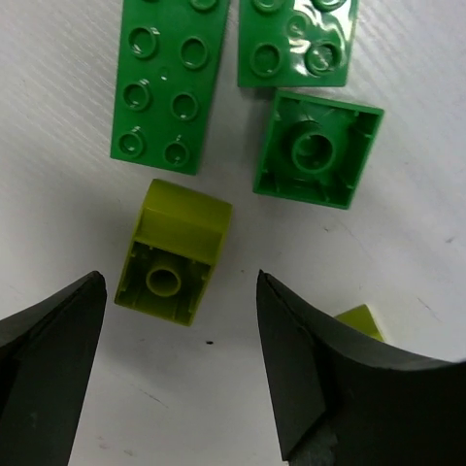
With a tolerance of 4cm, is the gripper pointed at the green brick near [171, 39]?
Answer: no
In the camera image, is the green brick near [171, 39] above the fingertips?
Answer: yes
